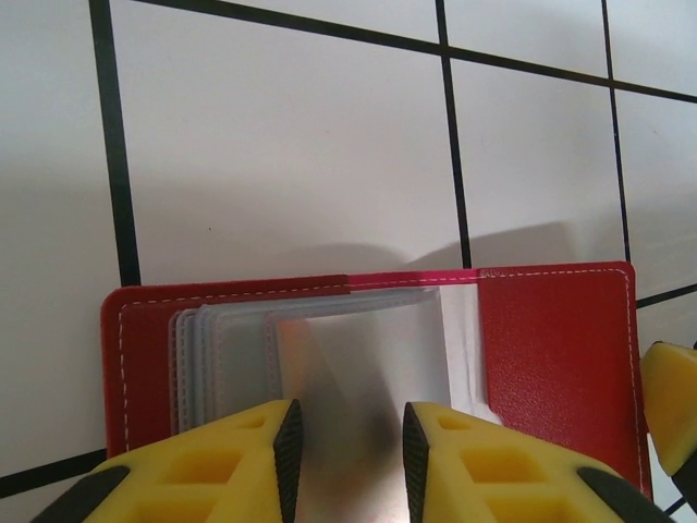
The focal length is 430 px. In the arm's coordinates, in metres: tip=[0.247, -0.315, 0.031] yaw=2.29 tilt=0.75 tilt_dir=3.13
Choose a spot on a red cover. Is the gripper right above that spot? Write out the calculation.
Red cover: at (558, 321)
Going straight down, the gripper lands at: (349, 419)
Error right in the image ≈ 0.071 m
Error up in the image ≈ 0.019 m
Image right, in the arm's axes = (cos(yaw), sin(yaw)) = (cos(2.29), sin(2.29)) = (-0.659, 0.752)
Image up, in the arm's axes = (-sin(yaw), cos(yaw)) = (-0.752, -0.659)
Move = error right * image right + error up * image up = 0.071 * (-0.659, 0.752) + 0.019 * (-0.752, -0.659) = (-0.061, 0.041) m
Target = tip + move = (0.247, -0.315) + (-0.061, 0.041) = (0.186, -0.274) m
Distance to move = sqrt((-0.061)^2 + 0.041^2) = 0.073 m
Lined up (within 0.02 m)? 0.073 >= 0.02, so no
